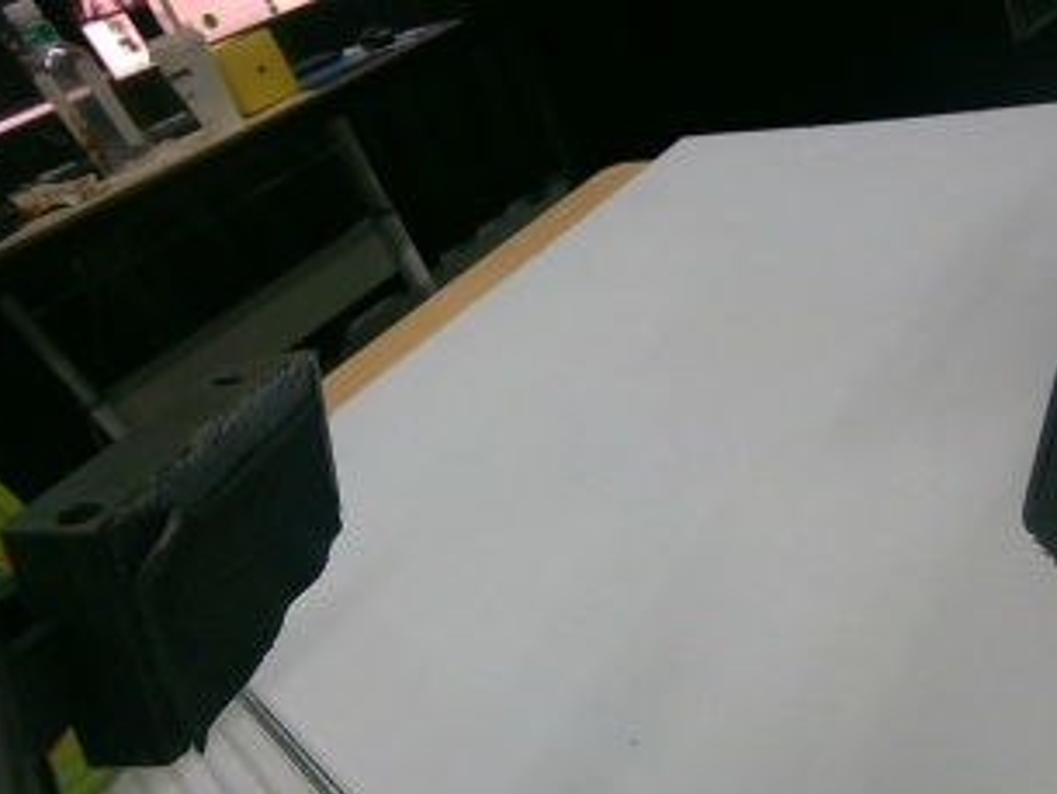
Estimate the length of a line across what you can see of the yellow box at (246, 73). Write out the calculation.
Actual span ≈ 10.1 cm
Edges: (226, 84), (282, 56)
Span in the image = √((282 - 226)² + (84 - 56)²) = 63 px
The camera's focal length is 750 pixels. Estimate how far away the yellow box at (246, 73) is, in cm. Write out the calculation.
Depth = focal length · actual span / span in the image = 750 · 10.1 / 63 = 120.2 cm
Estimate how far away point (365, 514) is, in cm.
36.8
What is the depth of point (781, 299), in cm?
40.6
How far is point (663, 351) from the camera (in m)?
0.401
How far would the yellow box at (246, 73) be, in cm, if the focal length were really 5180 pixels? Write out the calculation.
Depth = focal length · actual span / span in the image = 5180 · 10.1 / 63 = 830.4 cm
